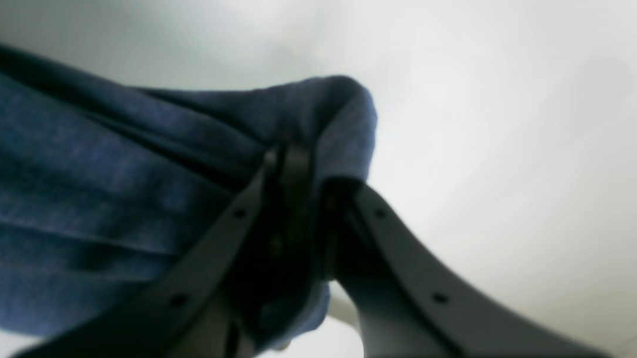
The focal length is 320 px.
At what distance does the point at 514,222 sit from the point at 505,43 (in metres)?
0.251

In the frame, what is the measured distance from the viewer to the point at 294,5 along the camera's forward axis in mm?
325

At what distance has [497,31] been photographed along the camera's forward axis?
0.341m

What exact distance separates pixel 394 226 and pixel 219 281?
4.3 centimetres

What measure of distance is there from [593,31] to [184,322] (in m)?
0.461

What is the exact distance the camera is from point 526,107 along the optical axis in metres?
0.383

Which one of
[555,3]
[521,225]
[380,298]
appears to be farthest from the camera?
[521,225]

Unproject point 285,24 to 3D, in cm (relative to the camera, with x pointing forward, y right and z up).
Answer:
(33.3, -3.4, 15.9)

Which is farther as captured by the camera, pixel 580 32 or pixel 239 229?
pixel 580 32

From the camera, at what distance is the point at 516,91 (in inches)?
14.68

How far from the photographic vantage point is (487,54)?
1.155ft

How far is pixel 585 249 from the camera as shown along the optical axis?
1.608 feet

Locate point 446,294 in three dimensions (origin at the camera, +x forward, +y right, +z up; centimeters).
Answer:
(6.0, 2.4, -2.1)

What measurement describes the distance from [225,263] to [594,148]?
0.504 m

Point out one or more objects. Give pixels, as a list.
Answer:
- T-shirt (81,194)

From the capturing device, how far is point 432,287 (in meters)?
0.062

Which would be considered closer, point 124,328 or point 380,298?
point 124,328

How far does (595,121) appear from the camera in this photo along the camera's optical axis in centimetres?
39.2
